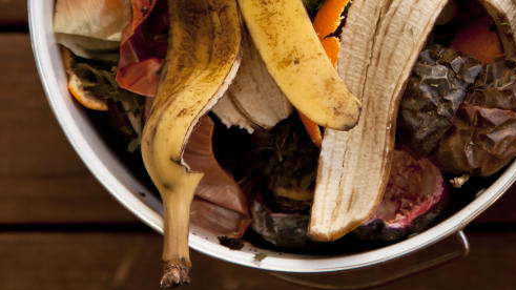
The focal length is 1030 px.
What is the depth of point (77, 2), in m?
0.412
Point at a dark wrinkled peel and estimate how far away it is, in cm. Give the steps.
Location: (433, 97)
Edge pixels: (408, 150), (455, 50)
Size in the image = √((455 - 408)² + (150 - 50)²) = 110 px
True size ≈ 4.2 cm
Distance = focal length · true size / size in the image = 1030 · 4.2 / 110 = 39.3 cm
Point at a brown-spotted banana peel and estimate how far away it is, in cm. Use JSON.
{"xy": [218, 4], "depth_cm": 38.4}
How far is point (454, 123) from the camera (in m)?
0.396
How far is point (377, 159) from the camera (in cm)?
39.6
